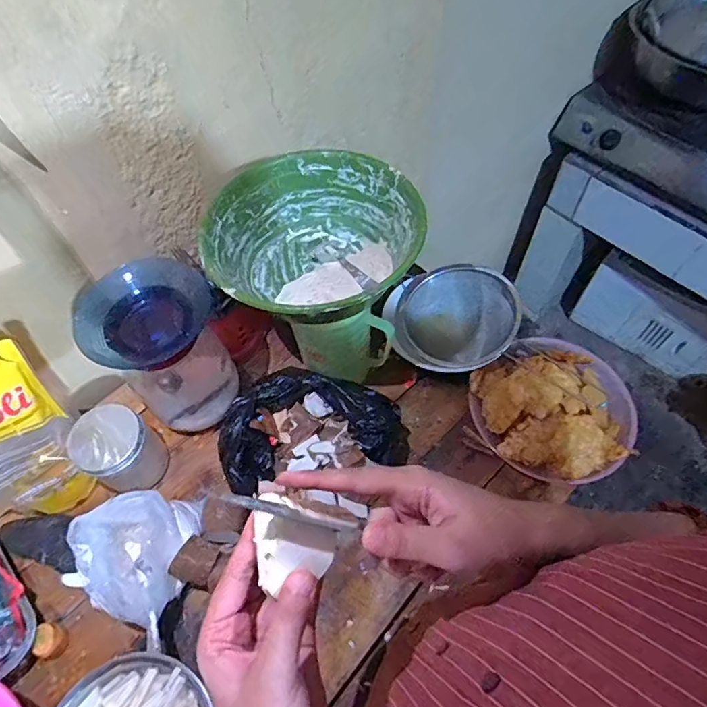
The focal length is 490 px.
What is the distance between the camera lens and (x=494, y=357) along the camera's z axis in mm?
678

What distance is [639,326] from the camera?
159.1 cm

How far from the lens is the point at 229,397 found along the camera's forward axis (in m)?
0.703

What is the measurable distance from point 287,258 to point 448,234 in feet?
4.220

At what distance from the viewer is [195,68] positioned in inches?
22.00

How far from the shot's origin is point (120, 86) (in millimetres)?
519

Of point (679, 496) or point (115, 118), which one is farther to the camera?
point (679, 496)

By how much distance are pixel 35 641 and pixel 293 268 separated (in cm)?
52.8

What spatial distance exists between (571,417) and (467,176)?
117.7cm

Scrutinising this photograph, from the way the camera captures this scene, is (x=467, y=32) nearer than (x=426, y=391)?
No

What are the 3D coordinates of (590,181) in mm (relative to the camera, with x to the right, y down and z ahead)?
(627, -454, 1286)

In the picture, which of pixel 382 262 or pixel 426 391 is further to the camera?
pixel 426 391

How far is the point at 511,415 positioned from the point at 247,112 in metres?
0.533

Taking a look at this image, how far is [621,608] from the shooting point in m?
0.352

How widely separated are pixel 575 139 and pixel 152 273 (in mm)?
1200

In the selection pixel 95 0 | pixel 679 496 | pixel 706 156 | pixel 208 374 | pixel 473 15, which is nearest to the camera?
pixel 95 0

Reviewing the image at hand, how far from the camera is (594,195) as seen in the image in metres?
1.292

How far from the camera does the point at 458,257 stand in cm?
182.1

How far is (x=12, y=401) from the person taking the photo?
520 mm

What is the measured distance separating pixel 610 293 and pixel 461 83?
797 millimetres

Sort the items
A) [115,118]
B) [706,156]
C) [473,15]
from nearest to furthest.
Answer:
[115,118]
[706,156]
[473,15]

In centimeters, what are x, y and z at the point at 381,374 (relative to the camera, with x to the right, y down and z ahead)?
(4.3, 3.2, 74.0)

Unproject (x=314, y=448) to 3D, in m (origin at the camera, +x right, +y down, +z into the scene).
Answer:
(-0.051, 0.123, 0.624)
